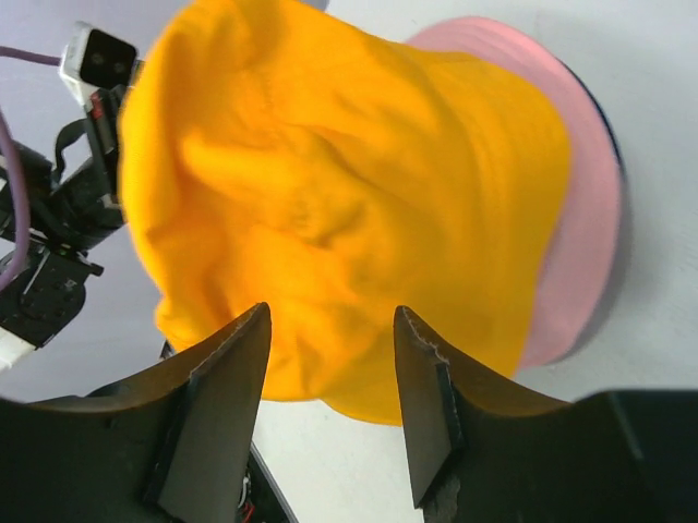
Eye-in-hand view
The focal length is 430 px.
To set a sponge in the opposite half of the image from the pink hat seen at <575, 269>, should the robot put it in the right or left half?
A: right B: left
B
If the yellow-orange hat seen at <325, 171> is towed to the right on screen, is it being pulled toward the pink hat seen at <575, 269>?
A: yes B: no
A
